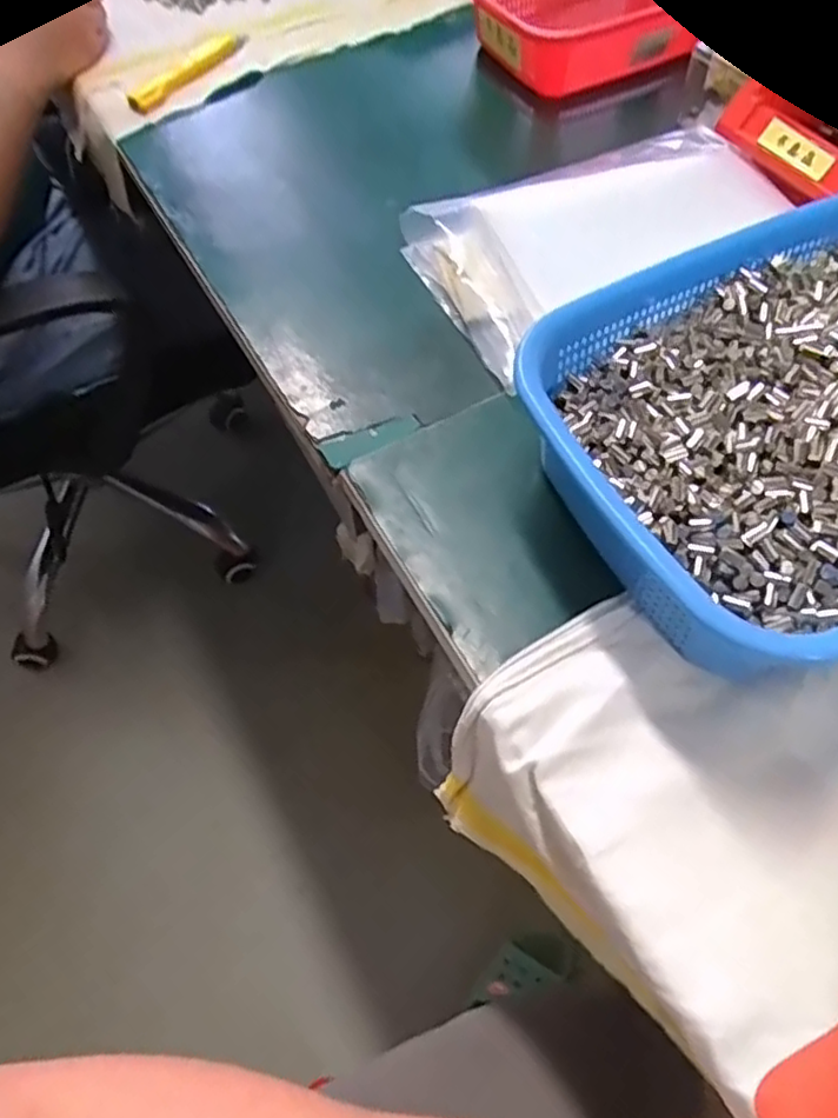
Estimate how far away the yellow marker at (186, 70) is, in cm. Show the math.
Opposite edges: (131, 108), (239, 35)
Actual size across the view ≈ 10.6 cm
Size in pixels = √((239 − 131)² + (108 − 35)²) = 130 px
Focal length ≈ 760 px
Distance = focal length × actual size / size in pixels = 760 × 10.6 / 130 = 62.0 cm
